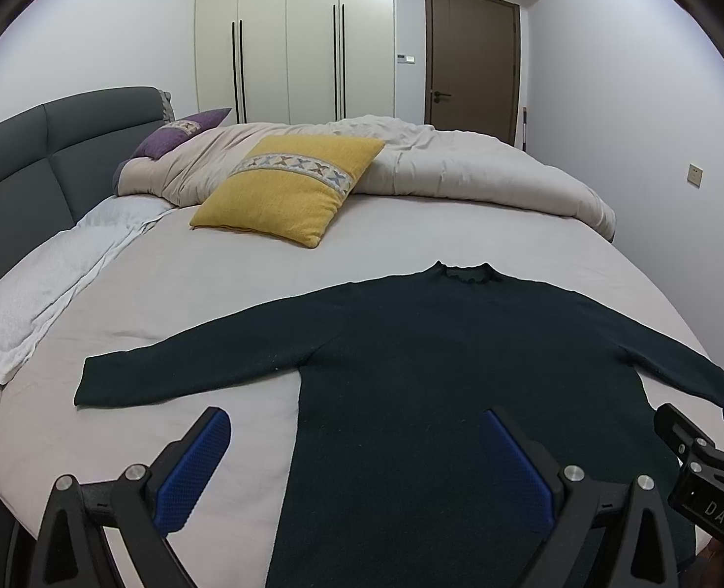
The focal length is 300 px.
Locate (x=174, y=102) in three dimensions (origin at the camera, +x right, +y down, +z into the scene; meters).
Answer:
(-1.312, -1.419, 1.533)

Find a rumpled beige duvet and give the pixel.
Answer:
(451, 161)

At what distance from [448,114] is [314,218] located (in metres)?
2.386

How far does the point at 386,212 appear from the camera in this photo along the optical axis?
0.750 metres

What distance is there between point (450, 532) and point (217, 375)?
29.0 cm

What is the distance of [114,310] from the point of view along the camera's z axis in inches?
17.00

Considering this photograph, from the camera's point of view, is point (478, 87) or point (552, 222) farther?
point (478, 87)

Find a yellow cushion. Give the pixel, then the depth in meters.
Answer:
(289, 186), 0.635 meters

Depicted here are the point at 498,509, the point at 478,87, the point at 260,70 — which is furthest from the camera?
the point at 478,87

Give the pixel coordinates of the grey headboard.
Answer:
[18,166]

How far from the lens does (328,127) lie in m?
0.947

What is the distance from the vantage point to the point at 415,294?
1.438ft

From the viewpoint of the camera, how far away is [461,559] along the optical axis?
0.476 ft

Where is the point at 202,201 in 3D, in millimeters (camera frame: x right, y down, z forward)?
(-530, -320, 881)

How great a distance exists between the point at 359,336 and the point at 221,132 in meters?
1.049

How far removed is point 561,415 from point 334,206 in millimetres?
584

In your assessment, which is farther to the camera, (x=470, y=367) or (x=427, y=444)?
(x=470, y=367)

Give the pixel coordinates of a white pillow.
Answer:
[52,294]

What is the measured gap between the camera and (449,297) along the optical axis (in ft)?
1.418

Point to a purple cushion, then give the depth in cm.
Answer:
[175,132], 85.7 cm

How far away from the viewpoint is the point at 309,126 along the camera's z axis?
967 millimetres

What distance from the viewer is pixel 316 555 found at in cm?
15.6
